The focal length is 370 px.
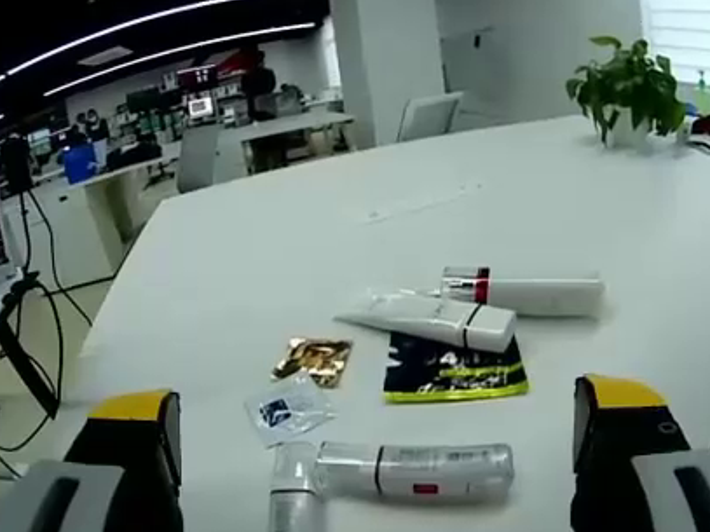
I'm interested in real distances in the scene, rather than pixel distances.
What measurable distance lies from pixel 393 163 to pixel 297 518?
91.5 cm

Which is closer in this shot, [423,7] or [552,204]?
[552,204]

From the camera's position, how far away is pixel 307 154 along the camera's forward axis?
3394mm

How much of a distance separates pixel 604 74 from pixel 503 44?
8.207 feet

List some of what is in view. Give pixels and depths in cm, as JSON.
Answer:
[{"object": "green sachet", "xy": [454, 370], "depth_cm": 30.2}, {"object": "white worktop", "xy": [330, 252], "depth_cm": 55.3}]

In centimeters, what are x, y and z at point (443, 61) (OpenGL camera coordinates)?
(98.3, 224.4, -355.2)

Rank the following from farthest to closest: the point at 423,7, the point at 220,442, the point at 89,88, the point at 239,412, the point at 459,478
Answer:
the point at 89,88 → the point at 423,7 → the point at 239,412 → the point at 220,442 → the point at 459,478

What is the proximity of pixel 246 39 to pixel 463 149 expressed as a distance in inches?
216.43

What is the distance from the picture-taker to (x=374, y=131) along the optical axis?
2.95m

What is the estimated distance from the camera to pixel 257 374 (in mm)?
341

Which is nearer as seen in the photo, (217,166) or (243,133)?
(217,166)

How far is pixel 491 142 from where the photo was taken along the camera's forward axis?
106.8cm

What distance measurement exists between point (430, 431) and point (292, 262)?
0.35 meters

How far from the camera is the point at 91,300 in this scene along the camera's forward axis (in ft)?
6.80

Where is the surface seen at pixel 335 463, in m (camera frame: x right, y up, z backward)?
(-0.014, -0.130, -0.217)

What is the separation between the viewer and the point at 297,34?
5000mm

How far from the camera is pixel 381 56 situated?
2.67m

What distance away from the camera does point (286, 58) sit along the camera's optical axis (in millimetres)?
5252
